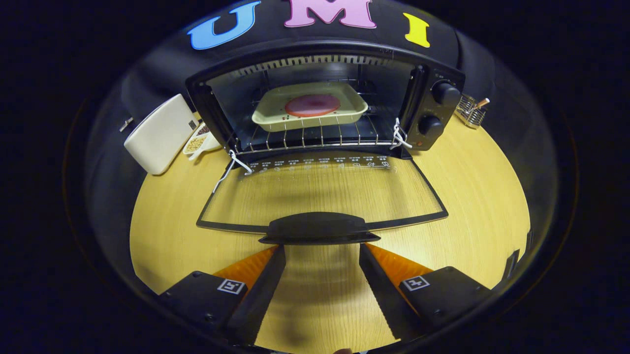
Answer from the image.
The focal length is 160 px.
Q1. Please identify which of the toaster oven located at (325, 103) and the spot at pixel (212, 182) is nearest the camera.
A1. toaster oven located at (325, 103)

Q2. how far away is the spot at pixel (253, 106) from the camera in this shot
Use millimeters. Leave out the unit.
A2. 263

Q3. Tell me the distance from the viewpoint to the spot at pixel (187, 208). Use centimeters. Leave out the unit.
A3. 22.0

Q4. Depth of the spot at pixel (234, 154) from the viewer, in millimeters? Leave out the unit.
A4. 197

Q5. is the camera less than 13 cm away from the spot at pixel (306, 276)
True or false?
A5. False.

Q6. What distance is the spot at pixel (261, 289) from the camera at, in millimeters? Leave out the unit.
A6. 74

